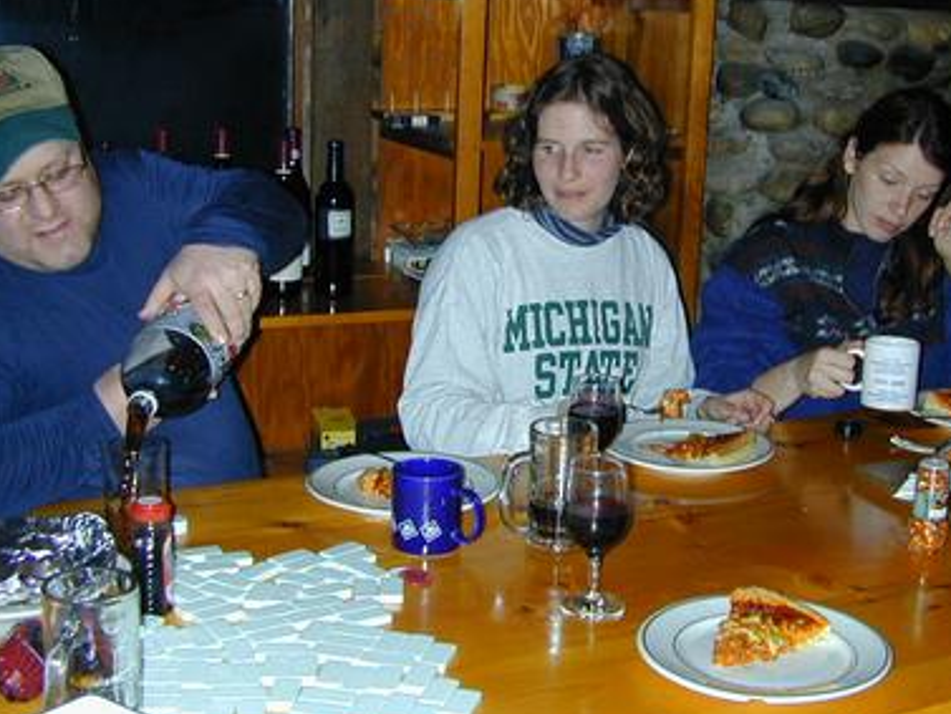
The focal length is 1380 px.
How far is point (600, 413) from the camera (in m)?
2.023
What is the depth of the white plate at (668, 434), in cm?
212.7
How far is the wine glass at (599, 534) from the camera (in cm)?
158.8
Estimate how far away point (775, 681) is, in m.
1.479
